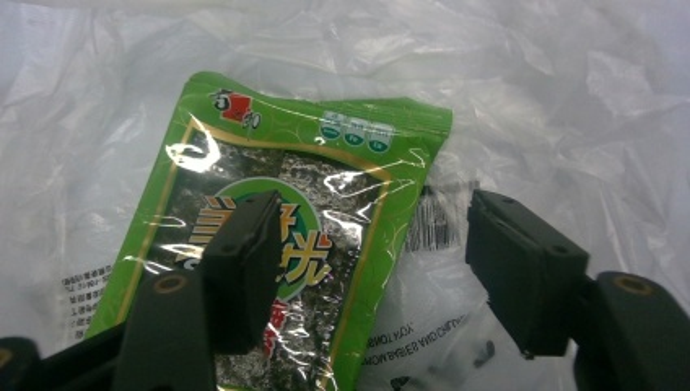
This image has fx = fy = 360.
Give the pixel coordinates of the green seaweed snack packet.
(342, 155)
